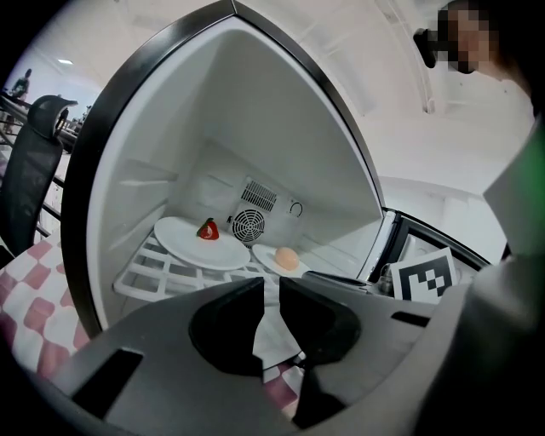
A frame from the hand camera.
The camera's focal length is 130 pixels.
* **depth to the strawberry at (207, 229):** 19.1 cm
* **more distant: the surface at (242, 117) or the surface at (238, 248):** The surface at (238, 248)
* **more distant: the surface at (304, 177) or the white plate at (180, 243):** The surface at (304, 177)
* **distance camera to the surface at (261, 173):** 28.1 cm
